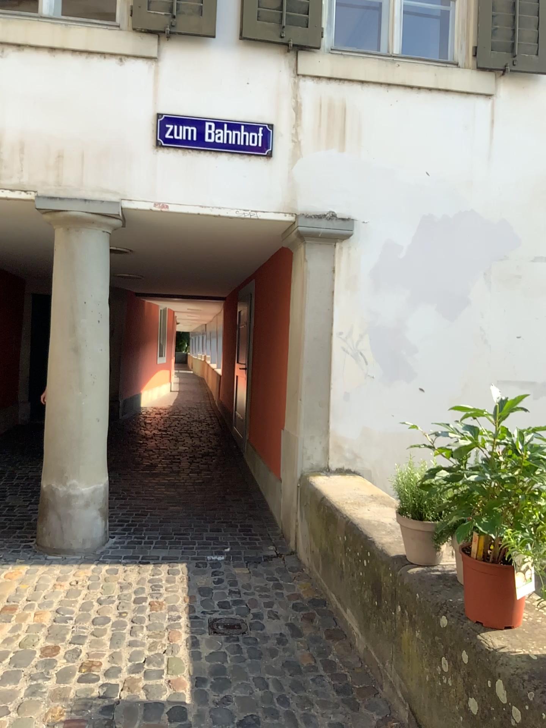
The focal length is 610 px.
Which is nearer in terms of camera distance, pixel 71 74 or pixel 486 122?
pixel 71 74

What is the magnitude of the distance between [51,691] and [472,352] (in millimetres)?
3257

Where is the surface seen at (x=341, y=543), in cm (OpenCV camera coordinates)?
(35, 94, 314)

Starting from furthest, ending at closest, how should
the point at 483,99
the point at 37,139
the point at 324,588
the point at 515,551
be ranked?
1. the point at 483,99
2. the point at 37,139
3. the point at 324,588
4. the point at 515,551

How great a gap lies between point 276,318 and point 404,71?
6.65 ft

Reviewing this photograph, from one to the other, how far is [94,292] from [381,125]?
2228mm

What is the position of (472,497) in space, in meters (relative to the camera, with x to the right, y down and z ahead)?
(0.63, 0.43, 1.95)

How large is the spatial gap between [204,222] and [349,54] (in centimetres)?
151

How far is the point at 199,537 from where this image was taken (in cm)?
428

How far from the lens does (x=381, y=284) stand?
4168 millimetres

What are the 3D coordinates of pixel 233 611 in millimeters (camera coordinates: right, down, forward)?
(-214, 1306, 3182)

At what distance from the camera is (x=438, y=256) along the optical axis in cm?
423

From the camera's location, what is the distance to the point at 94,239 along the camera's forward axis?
388cm

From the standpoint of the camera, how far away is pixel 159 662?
8.69 ft

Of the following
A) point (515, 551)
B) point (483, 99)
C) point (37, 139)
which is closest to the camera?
point (515, 551)

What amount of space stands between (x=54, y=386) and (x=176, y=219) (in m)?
1.38

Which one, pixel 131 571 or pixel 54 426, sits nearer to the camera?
pixel 131 571

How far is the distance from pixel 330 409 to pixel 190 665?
1925 millimetres

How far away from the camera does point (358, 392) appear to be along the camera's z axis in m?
4.15

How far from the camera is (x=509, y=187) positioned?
4.31 m

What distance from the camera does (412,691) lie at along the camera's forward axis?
2.24m

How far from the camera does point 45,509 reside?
3.92m

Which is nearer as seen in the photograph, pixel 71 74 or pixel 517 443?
pixel 517 443
